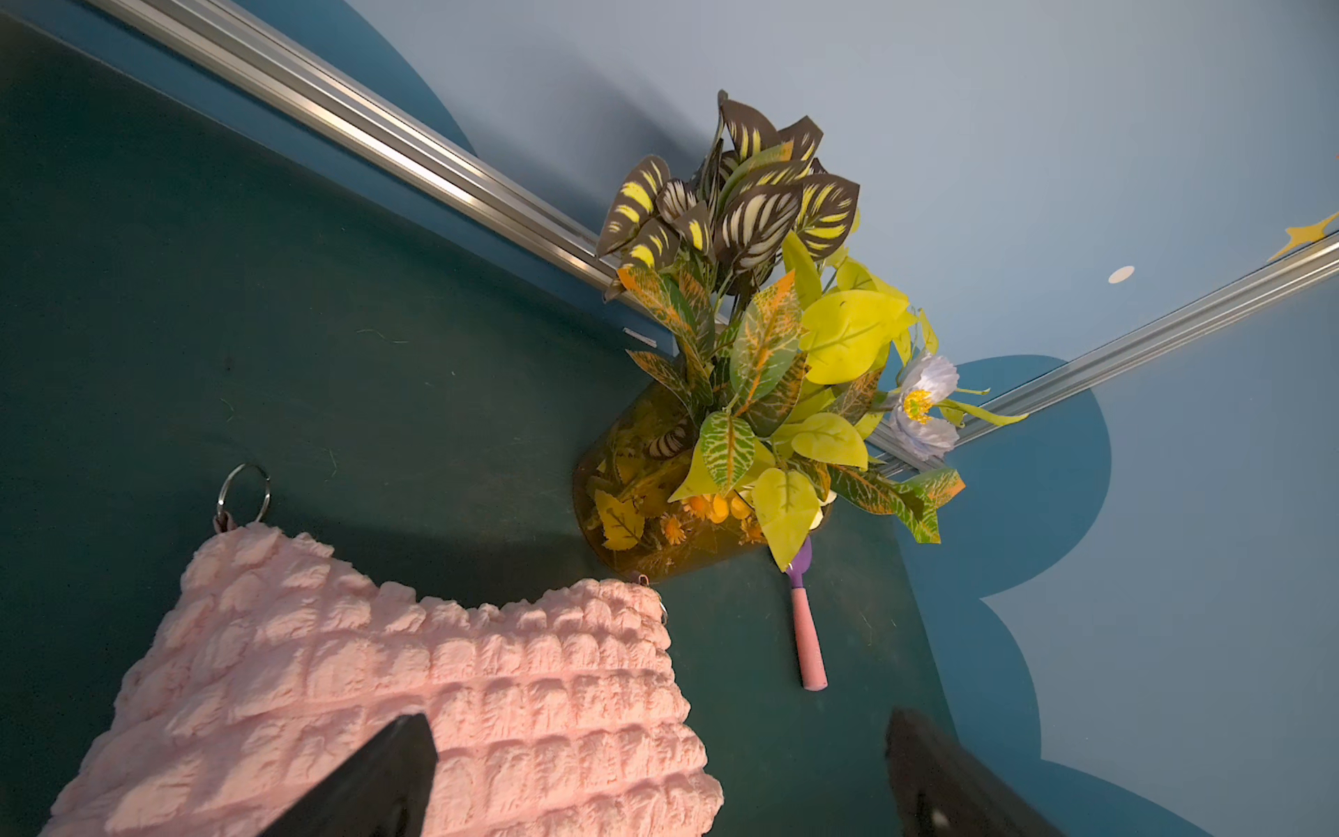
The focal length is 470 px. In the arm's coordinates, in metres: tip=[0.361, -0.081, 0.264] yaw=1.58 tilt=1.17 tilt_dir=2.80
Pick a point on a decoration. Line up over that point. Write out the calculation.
Decoration: at (713, 472)
Spot straight below the gripper: (374, 761)
Error right in the image ≈ 0.069 m
Error up in the image ≈ 0.102 m
Image right, in the arm's axes = (cos(yaw), sin(yaw)) = (cos(1.58), sin(1.58)) = (-0.009, 1.000)
Image up, in the arm's axes = (-sin(yaw), cos(yaw)) = (-1.000, -0.009)
Move = error right * image right + error up * image up = 0.069 * (-0.009, 1.000) + 0.102 * (-1.000, -0.009) = (-0.103, 0.068) m
Goal = tip + move = (0.361, -0.081) + (-0.103, 0.068) = (0.258, -0.013) m
Distance to move = sqrt((-0.103)^2 + 0.068^2) = 0.123 m
Lined up to begin with (within 0.02 m)? 0.123 >= 0.02, so no
